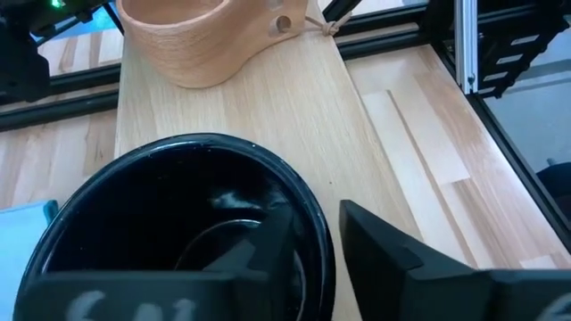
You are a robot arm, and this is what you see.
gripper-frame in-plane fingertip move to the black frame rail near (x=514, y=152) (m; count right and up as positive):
0.260, -0.049
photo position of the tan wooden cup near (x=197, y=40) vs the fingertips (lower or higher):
higher
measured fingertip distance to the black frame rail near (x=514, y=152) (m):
0.352
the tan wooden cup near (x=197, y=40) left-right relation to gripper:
left
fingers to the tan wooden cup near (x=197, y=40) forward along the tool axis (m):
0.117
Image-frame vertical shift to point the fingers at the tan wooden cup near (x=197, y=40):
up
